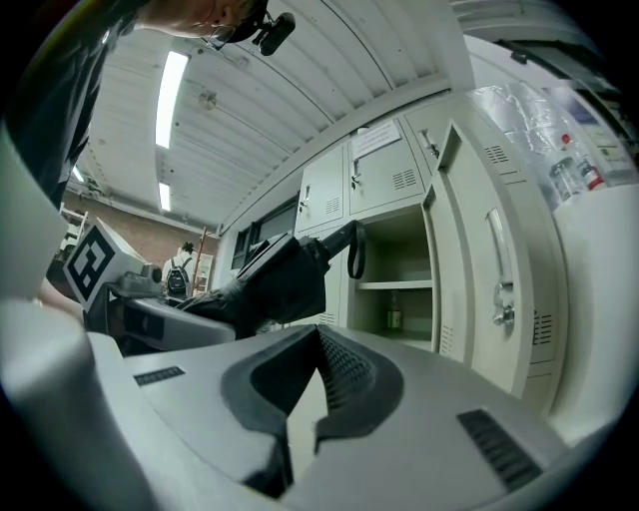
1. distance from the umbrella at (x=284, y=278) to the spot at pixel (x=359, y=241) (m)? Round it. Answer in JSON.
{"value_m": 0.12}
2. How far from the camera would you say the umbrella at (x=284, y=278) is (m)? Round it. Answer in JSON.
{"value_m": 0.15}
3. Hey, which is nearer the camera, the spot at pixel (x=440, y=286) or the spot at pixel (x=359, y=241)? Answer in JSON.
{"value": "spot at pixel (x=359, y=241)"}
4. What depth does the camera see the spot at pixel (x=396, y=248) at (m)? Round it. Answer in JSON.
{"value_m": 0.78}
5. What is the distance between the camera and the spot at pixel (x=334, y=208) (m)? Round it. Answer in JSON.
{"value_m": 0.60}
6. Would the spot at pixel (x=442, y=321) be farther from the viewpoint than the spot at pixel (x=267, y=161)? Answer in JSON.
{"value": false}
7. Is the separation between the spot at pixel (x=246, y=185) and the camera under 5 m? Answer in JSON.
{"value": true}
